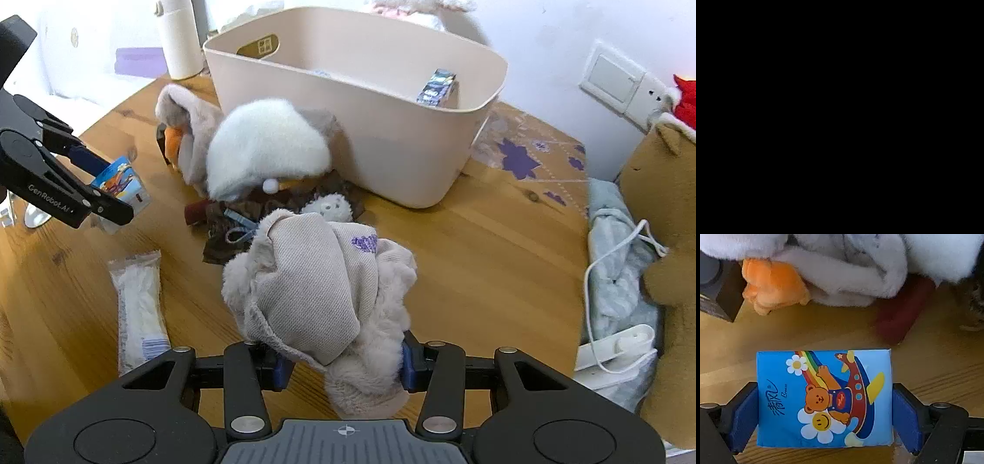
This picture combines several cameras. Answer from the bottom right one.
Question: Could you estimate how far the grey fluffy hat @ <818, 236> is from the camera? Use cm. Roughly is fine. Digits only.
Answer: 17

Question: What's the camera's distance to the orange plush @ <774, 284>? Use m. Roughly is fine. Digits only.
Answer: 0.18

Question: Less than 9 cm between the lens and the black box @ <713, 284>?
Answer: no

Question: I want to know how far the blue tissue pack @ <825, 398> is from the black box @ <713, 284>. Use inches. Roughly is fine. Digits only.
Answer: 4

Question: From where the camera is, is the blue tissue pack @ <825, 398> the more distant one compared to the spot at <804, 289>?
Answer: no

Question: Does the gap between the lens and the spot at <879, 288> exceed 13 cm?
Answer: yes

